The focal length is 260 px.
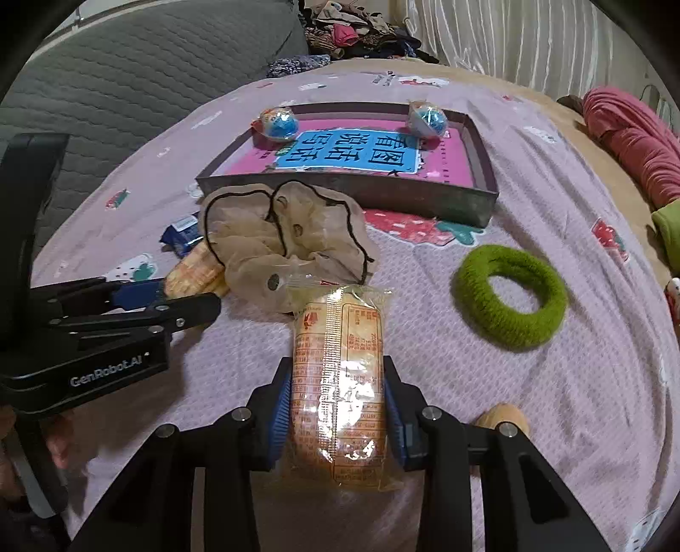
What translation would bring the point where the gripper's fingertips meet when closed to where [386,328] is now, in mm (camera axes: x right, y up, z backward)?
(25, 19, -9)

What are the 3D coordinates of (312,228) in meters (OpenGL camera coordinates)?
(-0.015, 0.042, -0.155)

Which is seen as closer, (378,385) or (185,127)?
(378,385)

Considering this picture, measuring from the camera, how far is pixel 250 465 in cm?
6.0

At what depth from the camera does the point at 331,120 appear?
0.34 meters

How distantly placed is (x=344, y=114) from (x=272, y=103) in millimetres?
225

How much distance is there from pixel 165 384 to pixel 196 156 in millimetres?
365

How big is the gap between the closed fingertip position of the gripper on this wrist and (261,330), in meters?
0.05

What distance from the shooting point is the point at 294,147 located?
0.30 metres

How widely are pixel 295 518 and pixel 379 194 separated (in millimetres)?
225

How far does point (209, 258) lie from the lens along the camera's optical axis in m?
0.16

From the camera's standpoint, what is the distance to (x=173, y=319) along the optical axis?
0.378ft

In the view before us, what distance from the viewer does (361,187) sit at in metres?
0.20

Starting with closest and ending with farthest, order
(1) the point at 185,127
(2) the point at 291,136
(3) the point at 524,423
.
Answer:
(3) the point at 524,423
(2) the point at 291,136
(1) the point at 185,127

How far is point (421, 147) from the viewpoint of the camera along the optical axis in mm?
269

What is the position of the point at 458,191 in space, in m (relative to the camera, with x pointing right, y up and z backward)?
(0.094, 0.083, -0.177)

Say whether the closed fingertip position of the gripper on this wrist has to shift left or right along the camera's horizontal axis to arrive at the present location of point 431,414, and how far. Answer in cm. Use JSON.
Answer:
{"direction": "right", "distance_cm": 2.8}

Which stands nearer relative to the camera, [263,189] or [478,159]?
[263,189]

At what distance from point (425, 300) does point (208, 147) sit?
415 millimetres

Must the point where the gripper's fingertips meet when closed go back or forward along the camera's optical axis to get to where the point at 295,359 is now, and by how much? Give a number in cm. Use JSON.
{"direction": "back", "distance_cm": 2.6}

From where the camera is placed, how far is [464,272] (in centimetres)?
14.3

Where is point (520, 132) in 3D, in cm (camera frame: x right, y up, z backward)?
(31.3, 28.2, -29.6)

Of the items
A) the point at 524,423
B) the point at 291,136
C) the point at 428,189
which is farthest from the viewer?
the point at 291,136

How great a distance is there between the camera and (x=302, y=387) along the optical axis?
95mm

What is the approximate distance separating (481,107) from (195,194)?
20.35 inches

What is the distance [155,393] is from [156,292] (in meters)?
0.07

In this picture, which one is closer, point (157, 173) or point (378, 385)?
point (378, 385)
